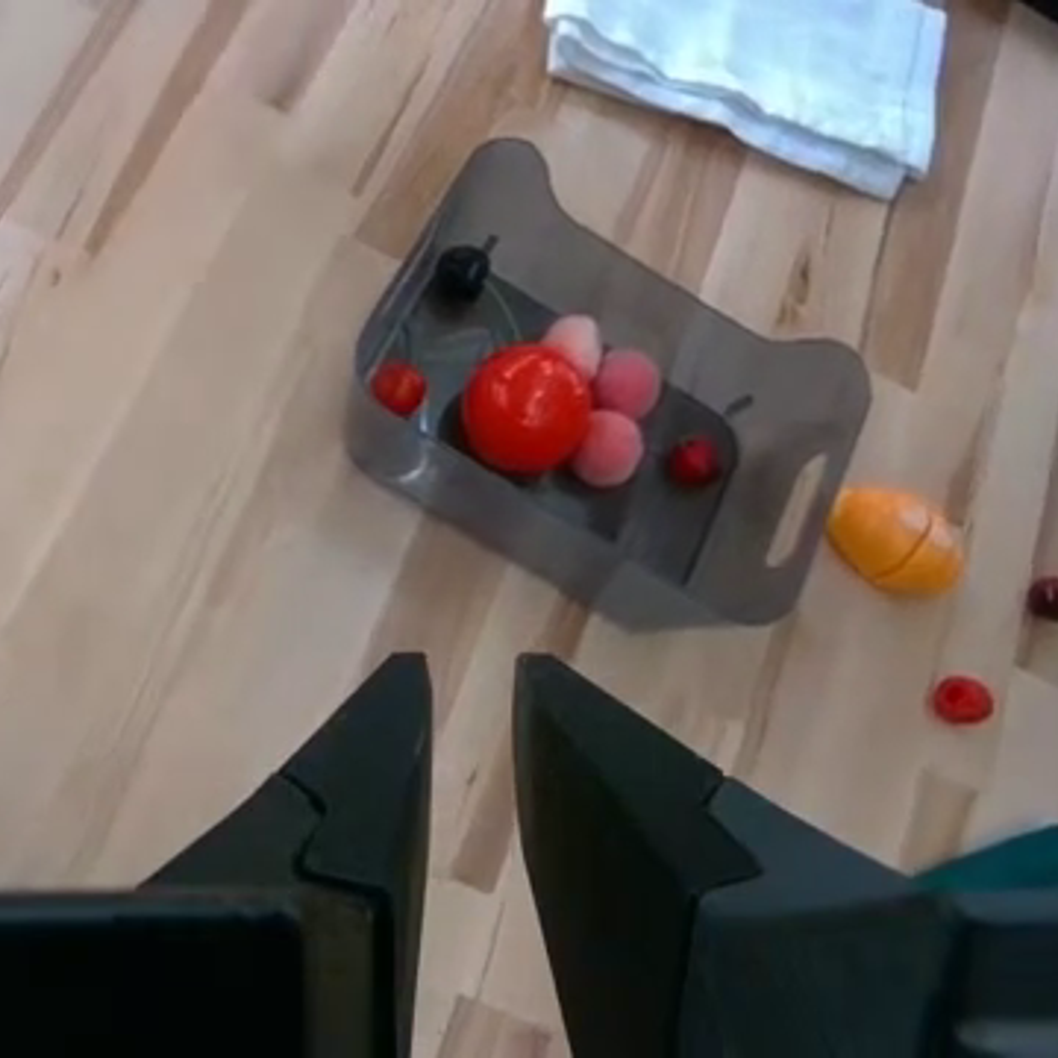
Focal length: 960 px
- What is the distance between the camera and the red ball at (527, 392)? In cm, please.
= 40.2
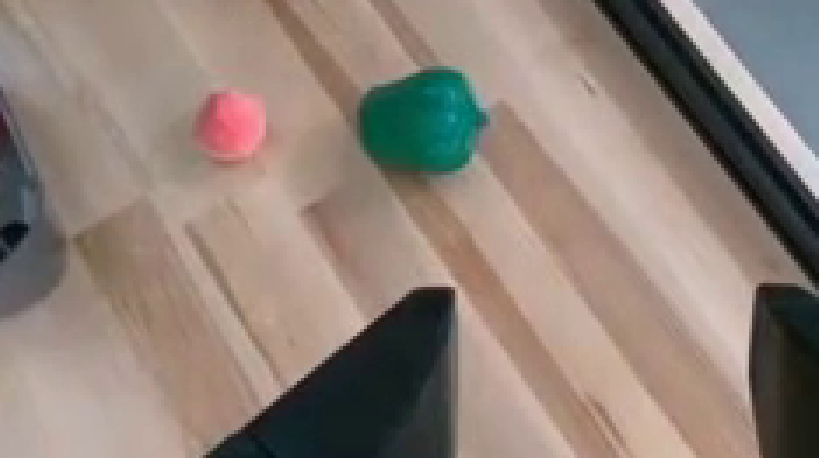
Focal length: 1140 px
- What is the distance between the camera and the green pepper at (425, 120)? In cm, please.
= 50.9
